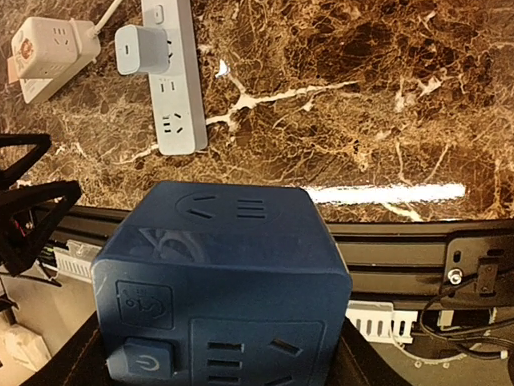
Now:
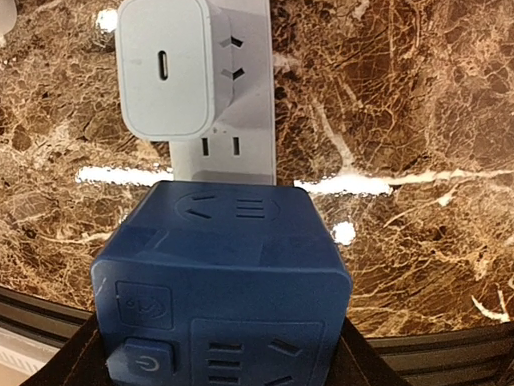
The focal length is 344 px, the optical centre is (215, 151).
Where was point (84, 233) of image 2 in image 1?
[132, 155]
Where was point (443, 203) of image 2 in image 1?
[307, 109]
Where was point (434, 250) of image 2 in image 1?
[313, 144]
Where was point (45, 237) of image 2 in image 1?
[114, 162]
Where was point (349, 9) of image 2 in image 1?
[230, 15]
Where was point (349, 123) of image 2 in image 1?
[239, 71]
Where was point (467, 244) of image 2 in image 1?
[339, 139]
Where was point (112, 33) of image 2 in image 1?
hidden
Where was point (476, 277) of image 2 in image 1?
[360, 168]
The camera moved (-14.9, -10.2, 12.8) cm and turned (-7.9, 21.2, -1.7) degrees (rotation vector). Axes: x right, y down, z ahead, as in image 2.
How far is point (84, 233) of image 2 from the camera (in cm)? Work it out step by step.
Match in image 1: (132, 155)
Lens distortion: too large to triangulate
Estimated depth ≈ 19.9 cm
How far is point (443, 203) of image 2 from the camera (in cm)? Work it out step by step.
Match in image 1: (307, 109)
Lens distortion: too large to triangulate
Estimated depth ≈ 15.5 cm
